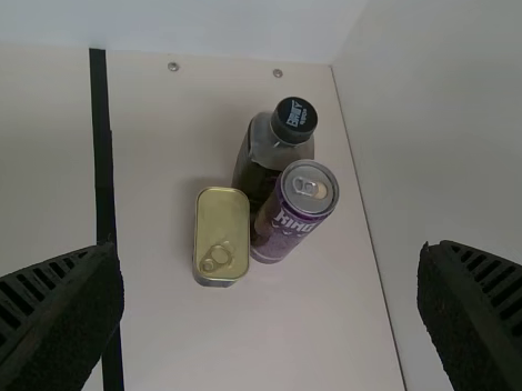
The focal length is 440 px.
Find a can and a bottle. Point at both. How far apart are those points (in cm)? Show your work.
Can: pixel (302, 200), depth ≈ 37.5 cm
Bottle: pixel (280, 136), depth ≈ 39.1 cm
Gap across the image ≈ 6.2 cm
Depth gap = 39.1 − 37.5 = 1.6 cm
Straight-line distance = √(gap across the image² + depth gap²) = √(6.2² + 1.6²) = 6.4 cm
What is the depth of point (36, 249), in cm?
43.2
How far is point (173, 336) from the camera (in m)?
0.446
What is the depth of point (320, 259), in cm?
53.0
